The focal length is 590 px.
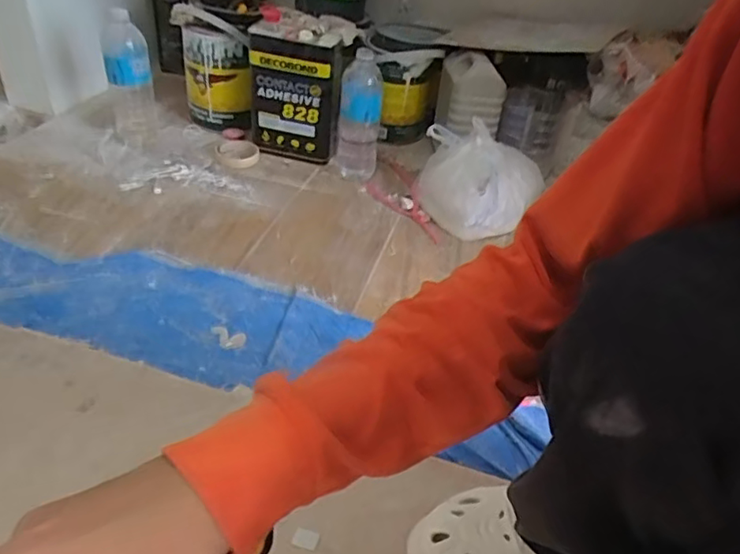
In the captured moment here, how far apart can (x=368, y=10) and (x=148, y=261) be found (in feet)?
2.701

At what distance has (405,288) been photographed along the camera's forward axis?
0.969 meters

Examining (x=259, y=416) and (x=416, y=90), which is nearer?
(x=259, y=416)

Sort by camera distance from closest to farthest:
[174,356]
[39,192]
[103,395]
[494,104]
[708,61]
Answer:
[708,61], [103,395], [174,356], [39,192], [494,104]

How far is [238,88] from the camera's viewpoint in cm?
126.4

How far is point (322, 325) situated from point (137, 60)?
63.3 centimetres

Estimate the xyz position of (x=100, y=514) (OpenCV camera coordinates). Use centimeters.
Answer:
(-10.4, 9.2, 23.1)

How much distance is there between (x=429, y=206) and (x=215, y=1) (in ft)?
1.939

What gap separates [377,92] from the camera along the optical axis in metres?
1.112

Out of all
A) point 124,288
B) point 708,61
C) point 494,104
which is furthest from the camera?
point 494,104

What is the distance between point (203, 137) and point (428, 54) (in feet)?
1.695

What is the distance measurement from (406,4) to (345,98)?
460 mm

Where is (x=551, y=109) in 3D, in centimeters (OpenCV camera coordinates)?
(41.9, -38.8, 134.0)

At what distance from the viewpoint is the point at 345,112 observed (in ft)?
3.647

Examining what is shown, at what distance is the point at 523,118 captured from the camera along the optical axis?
4.177 ft

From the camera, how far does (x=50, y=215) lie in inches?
39.35

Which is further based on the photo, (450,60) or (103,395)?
(450,60)

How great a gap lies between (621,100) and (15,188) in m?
1.130

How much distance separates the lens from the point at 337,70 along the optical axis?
3.757 ft

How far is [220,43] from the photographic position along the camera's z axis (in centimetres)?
118.7

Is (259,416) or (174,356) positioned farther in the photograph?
(174,356)

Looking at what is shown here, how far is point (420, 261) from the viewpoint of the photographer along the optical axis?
101.1cm

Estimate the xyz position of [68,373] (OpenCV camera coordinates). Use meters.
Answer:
(-0.348, 0.111, 0.697)
